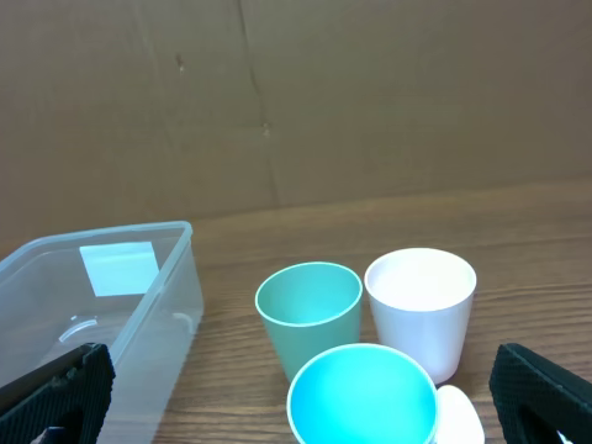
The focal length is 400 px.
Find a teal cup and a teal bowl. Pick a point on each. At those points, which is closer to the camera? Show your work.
Teal cup: at (308, 295), depth ~ 33.1 cm
Teal bowl: at (361, 400), depth ~ 24.2 cm
Depths: 24.2 < 33.1
Answer: teal bowl
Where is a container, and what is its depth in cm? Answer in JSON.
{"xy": [98, 285], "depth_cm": 42.9}
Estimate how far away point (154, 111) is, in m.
0.587
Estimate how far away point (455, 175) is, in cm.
58.9
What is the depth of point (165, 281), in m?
0.312
